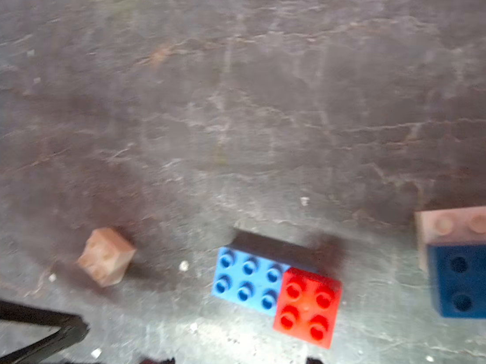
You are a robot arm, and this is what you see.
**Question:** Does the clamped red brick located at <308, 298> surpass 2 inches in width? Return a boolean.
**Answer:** false

